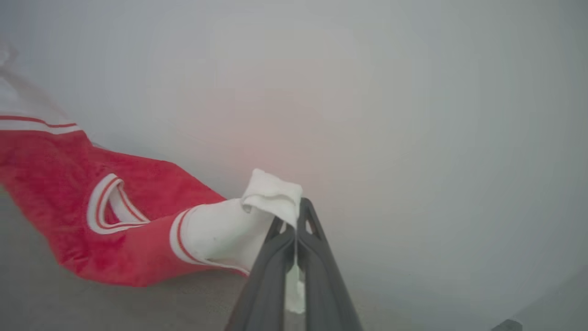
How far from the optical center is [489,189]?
0.944 ft

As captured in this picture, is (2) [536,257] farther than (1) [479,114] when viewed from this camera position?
Yes

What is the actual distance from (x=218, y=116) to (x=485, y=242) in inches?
17.93

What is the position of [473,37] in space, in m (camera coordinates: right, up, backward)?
(0.189, 0.134, -0.231)

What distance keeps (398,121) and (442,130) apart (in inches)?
2.09

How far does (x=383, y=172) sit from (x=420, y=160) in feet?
0.165

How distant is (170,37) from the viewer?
359 millimetres

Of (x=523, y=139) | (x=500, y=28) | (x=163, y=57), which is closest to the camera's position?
(x=500, y=28)

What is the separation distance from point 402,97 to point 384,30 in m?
0.080

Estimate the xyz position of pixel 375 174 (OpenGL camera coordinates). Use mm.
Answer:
(121, -13, -336)

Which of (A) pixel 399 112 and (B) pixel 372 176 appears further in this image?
(B) pixel 372 176

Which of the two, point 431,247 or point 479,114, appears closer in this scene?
point 479,114

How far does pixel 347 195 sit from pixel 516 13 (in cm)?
28.5

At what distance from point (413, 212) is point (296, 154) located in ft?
0.643

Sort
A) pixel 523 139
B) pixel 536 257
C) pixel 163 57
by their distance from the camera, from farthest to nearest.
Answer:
pixel 163 57
pixel 536 257
pixel 523 139

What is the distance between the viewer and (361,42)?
10.66 inches

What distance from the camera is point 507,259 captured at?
0.316 meters

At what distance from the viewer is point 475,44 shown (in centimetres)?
23.3

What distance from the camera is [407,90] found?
0.275 meters

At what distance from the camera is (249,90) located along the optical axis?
35.1 centimetres

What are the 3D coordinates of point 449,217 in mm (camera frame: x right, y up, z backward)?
(222, -75, -323)

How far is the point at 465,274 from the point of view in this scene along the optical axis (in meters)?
0.350

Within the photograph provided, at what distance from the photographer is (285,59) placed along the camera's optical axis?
0.310m
